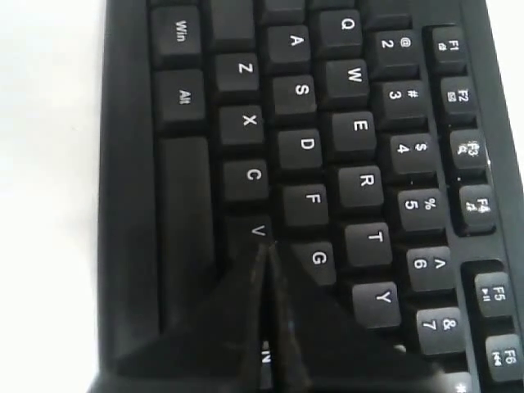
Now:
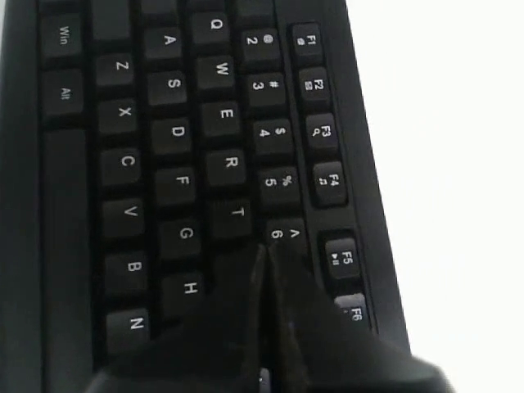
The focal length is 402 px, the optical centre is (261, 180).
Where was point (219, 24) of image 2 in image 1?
[351, 24]
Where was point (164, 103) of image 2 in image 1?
[292, 111]
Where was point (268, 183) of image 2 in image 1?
[408, 206]
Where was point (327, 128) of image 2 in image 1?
[474, 146]
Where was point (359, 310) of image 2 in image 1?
[512, 352]
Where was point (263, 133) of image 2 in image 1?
[401, 148]
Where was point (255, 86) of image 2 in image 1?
[392, 95]
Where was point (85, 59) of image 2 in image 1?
[205, 59]
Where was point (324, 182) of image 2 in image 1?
[472, 208]
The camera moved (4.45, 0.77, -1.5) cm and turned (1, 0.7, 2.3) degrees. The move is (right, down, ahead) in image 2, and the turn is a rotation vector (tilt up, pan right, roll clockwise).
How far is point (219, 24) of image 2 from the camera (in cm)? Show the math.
Same point in image 1: (351, 24)
Lens distortion: small
Corrected for the turn = (351, 24) rotated by (-1, -0.7, -2.3) degrees = (339, 29)
Parallax in x = 339 - 219 = 120 px
Pixels from centre = 339 - 261 = 78 px
Depth = (focal length * move right - pixels from centre * move ahead) / parallax = (402 * 4.45 - 78 * (-1.5)) / 120 = (1788.9 - (-117)) / 120 = 1905.9 / 120 = 15.9 cm
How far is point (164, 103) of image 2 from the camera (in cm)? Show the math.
Same point in image 1: (292, 111)
Lens distortion: small
Corrected for the turn = (292, 111) rotated by (-1, -0.7, -2.3) degrees = (284, 117)
Parallax in x = 284 - 164 = 120 px
Pixels from centre = 284 - 261 = 23 px
Depth = (focal length * move right - pixels from centre * move ahead) / parallax = (402 * 4.45 - 23 * (-1.5)) / 120 = (1788.9 - (-34.5)) / 120 = 1823.4 / 120 = 15.2 cm
